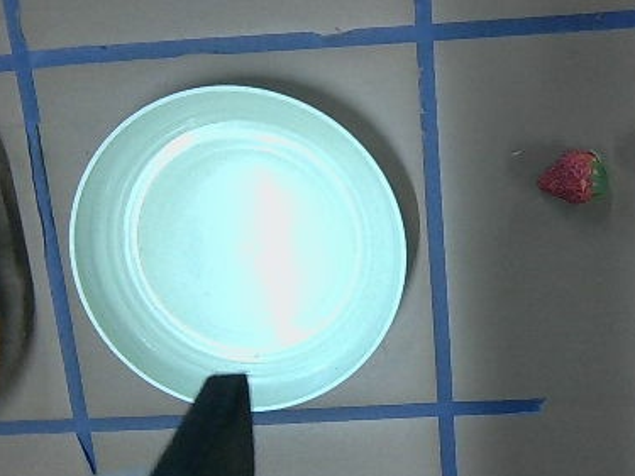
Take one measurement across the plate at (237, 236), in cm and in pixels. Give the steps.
Physical span: about 19.6 cm
Edge pixels: (71, 248), (405, 248)
Span in the image = 405 - 71 = 334 px
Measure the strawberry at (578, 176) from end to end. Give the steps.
Physical span: about 3.7 cm
Edge pixels: (541, 176), (607, 176)
Span in the image = 607 - 541 = 66 px
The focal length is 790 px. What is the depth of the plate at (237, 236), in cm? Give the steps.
Distance from the camera = focal length * physical span / span in the image = 790 * 19.6 / 334 = 46.4 cm
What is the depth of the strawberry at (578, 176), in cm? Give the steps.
Distance from the camera = focal length * physical span / span in the image = 790 * 3.7 / 66 = 44.3 cm
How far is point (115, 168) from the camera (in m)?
0.459
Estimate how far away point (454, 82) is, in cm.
45.8
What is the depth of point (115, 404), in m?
0.510
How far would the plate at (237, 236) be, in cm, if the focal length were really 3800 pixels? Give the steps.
Distance from the camera = focal length * physical span / span in the image = 3800 * 19.6 / 334 = 223.0 cm
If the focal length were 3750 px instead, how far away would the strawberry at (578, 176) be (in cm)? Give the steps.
Distance from the camera = focal length * physical span / span in the image = 3750 * 3.7 / 66 = 210.2 cm
